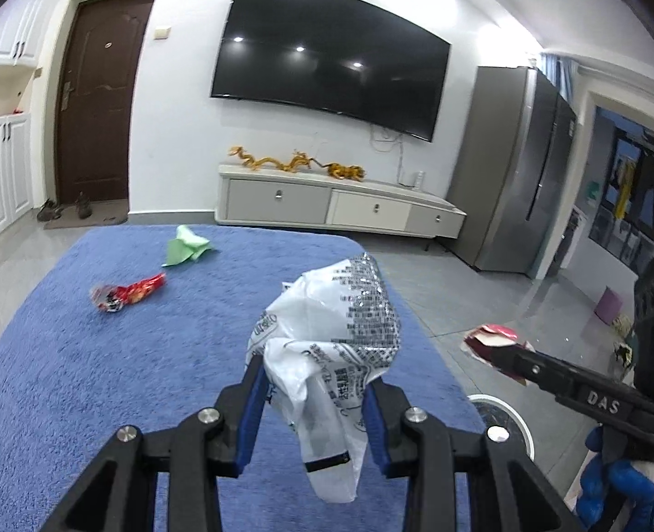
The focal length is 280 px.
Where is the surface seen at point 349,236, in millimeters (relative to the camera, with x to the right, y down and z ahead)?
(165, -217, 2029)

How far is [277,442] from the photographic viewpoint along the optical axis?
0.192 meters

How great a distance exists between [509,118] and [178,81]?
7.370 feet

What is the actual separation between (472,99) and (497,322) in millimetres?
1846

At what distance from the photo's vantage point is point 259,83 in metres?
1.334

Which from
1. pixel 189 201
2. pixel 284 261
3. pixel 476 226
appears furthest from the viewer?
pixel 476 226

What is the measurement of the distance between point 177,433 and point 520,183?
7.663ft

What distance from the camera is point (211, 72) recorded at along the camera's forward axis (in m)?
1.246

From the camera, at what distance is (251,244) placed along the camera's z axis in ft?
1.623

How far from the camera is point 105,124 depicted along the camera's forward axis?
151.0cm

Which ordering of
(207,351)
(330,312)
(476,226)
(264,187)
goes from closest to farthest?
(330,312)
(207,351)
(264,187)
(476,226)

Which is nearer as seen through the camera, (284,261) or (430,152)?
(284,261)

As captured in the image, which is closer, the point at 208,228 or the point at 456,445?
the point at 456,445

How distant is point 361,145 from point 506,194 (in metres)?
1.129

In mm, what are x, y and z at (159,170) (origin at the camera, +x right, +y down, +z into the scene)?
(-1015, -608, 1431)

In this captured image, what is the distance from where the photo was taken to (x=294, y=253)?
495 millimetres

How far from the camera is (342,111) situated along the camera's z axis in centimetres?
159.4

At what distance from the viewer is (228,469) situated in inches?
2.36

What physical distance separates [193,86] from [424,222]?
1.797 metres

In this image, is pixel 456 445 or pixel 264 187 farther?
pixel 264 187

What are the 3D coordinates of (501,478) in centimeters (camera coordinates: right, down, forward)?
(4.7, 5.3, 4.6)

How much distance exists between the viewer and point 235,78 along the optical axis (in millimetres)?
1264

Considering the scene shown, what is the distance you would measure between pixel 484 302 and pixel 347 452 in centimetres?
181.3
